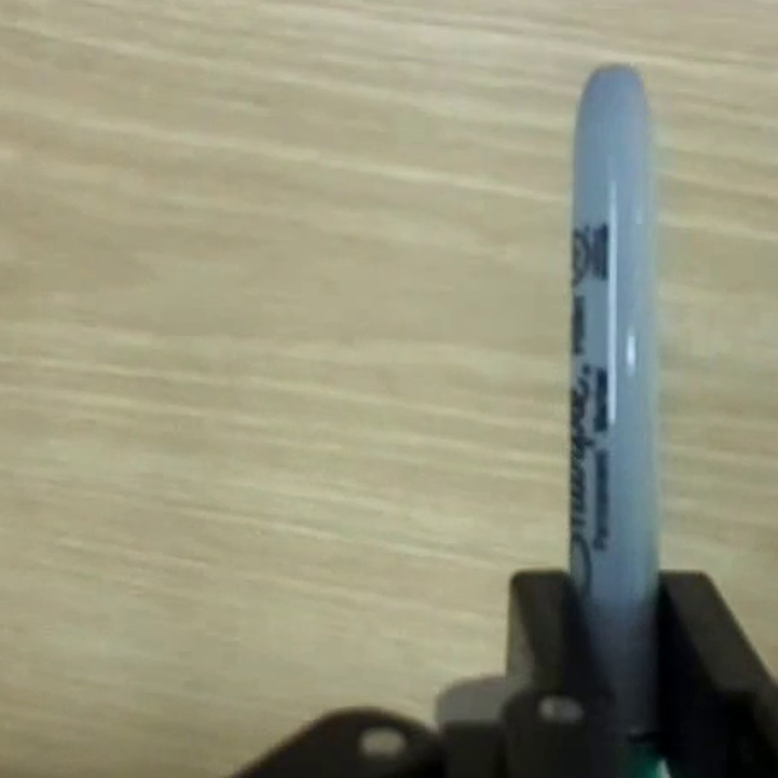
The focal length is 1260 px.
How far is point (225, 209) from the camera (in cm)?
31.5
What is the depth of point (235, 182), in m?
0.312
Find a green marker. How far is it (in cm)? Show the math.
Pixel: (616, 328)
Edges: (571, 401), (657, 401)
Size in pixels = 657 - 571 = 86 px
True size ≈ 1.1 cm
Distance from the camera = focal length · true size / size in pixels = 1260 · 1.1 / 86 = 16.1 cm
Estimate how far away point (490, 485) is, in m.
0.326
